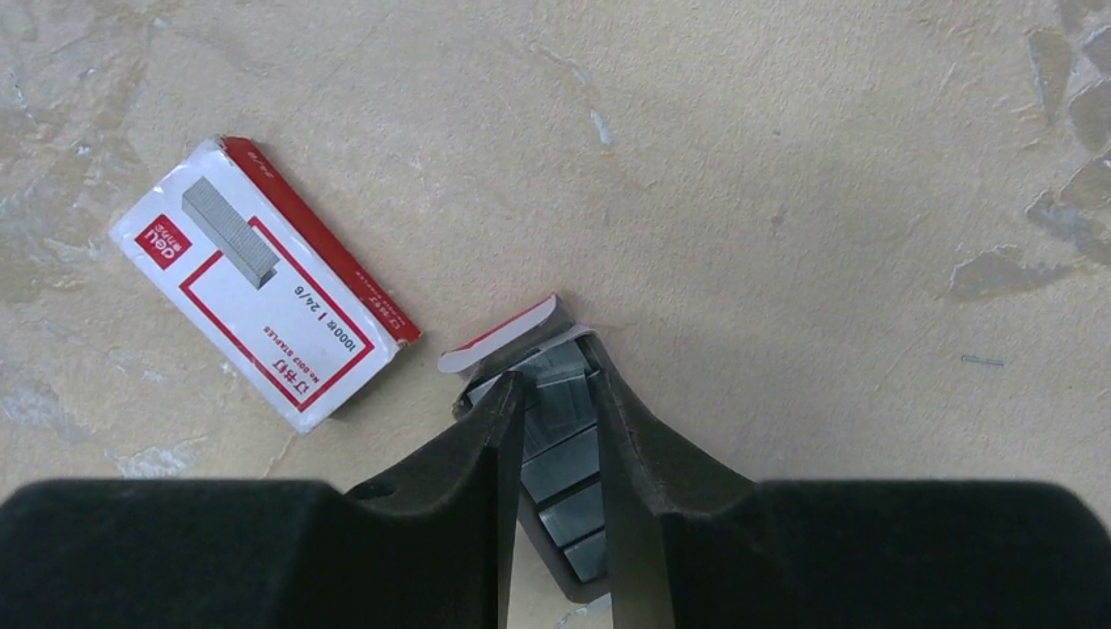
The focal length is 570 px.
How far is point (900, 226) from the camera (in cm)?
15.3
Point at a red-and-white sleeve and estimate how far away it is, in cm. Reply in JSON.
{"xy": [262, 302], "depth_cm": 13.9}
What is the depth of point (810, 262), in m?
0.155
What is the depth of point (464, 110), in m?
0.147
